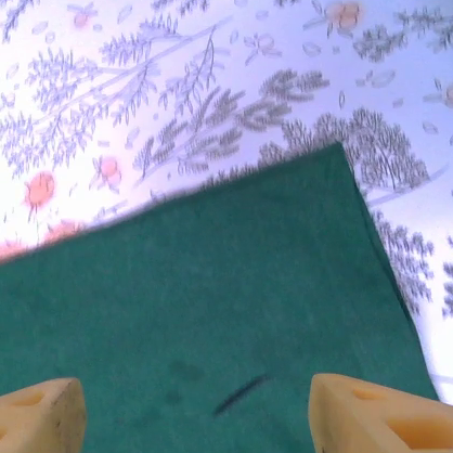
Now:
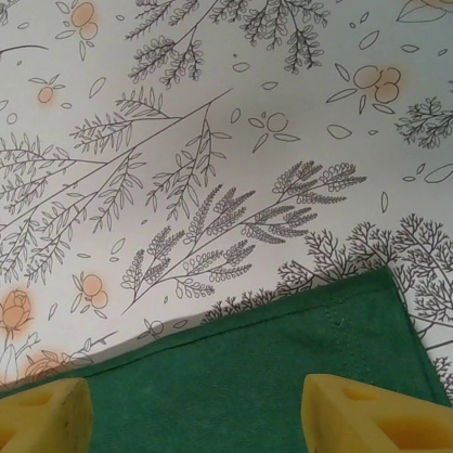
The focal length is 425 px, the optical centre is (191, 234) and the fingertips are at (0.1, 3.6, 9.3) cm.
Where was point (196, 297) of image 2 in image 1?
[194, 172]
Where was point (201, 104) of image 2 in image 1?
[207, 28]
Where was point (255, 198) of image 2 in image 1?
[245, 98]
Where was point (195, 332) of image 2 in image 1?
[191, 198]
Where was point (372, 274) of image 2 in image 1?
[330, 150]
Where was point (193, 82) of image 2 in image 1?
[202, 12]
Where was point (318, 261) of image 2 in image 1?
[290, 142]
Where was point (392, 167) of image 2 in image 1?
[349, 74]
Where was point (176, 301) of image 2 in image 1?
[177, 176]
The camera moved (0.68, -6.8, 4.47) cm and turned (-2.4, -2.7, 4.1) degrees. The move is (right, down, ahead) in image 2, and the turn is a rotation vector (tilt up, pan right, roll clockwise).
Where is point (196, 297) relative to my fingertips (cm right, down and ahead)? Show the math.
Same point in image 1: (194, 172)
Lens distortion: small
Corrected for the turn = (194, 172) rotated by (2.4, 2.7, -4.1) degrees = (209, 153)
Disparity in y = 153 - 297 = -144 px
Pixels from centre = 153 - 234 = -81 px
Depth = (focal length * move down - pixels from centre * move ahead) / disparity = (425 * (-6.8) - (-81) * 4.47) / (-144) = (-2890 - (-362.07)) / (-144) = -2527.93 / (-144) = 17.6 cm
Right of the camera = (x - centre x) * depth / focal length = (196 - 191) * 17.6 / 425 = 0.2 cm
Down from the camera = (y - centre y) * depth / focal length = (297 - 234) * 17.6 / 425 = 2.6 cm
From the fingertips = (right, down, depth) - fingertips = (0.2, 2.6, 17.6) - (0.1, 3.6, 9.3) = (0.1, -1.0, 8.3) cm
Between the fingers? no
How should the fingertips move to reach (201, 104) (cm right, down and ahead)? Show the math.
Same point in image 1: (207, 28)
Lens distortion: small
Corrected for the turn = (207, 28) rotated by (2.4, 2.7, -4.1) degrees = (212, 4)
Disparity in y = 4 - 104 = -100 px
Pixels from centre = 4 - 234 = -230 px
Depth = (focal length * move down - pixels from centre * move ahead) / disparity = (425 * (-6.8) - (-230) * 4.47) / (-100) = (-2890 - (-1028.1)) / (-100) = -1861.9 / (-100) = 18.6 cm
Right of the camera = (x - centre x) * depth / focal length = (201 - 191) * 18.6 / 425 = 0.4 cm
Down from the camera = (y - centre y) * depth / focal length = (104 - 234) * 18.6 / 425 = -5.7 cm
From the fingertips = (right, down, depth) - fingertips = (0.4, -5.7, 18.6) - (0.1, 3.6, 9.3) = (0.3, -9.3, 9.3) cm
Between the fingers? no
